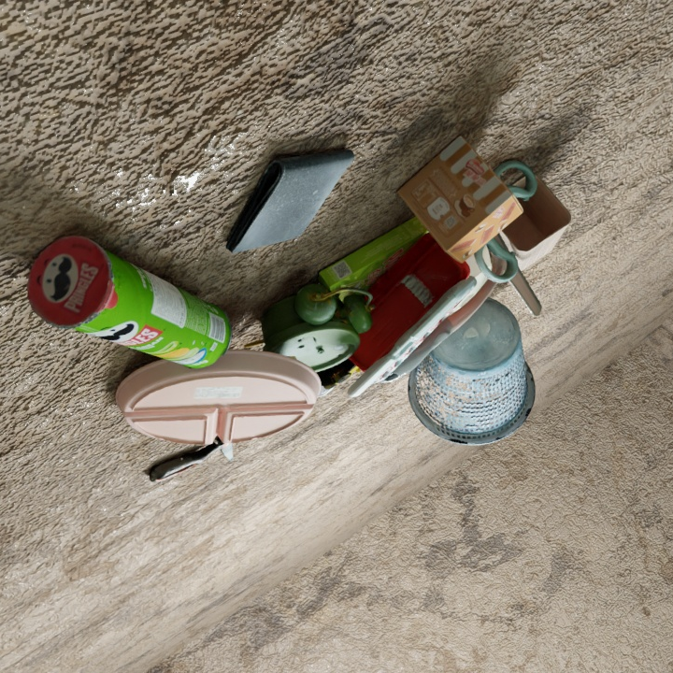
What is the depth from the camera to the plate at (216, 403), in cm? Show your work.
Edge pixels: (121, 412), (320, 384)
Real size across the line of sight ≈ 22.7 cm
Size in pixels = √((320 − 121)² + (412 − 384)²) = 201 px
Focal length ≈ 860 px
Distance from the camera = focal length × real size / size in pixels = 860 × 22.7 / 201 = 97.1 cm
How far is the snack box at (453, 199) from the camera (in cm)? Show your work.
Edge pixels: (429, 161), (493, 237)
Real size across the line of sight ≈ 11.2 cm
Size in pixels = √((493 − 429)² + (237 − 161)²) = 99 px
Distance from the camera = focal length × real size / size in pixels = 860 × 11.2 / 99 = 97.3 cm
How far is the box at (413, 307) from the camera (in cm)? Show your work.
Edge pixels: (348, 395), (474, 278)
Real size across the line of sight ≈ 20.8 cm
Size in pixels = √((474 − 348)² + (395 − 278)²) = 172 px
Distance from the camera = focal length × real size / size in pixels = 860 × 20.8 / 172 = 104.0 cm
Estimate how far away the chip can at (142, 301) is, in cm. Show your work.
Edge pixels: (33, 262), (218, 358)
Real size across the line of sight ≈ 18.3 cm
Size in pixels = √((218 − 33)² + (358 − 262)²) = 208 px
Distance from the camera = focal length × real size / size in pixels = 860 × 18.3 / 208 = 75.7 cm
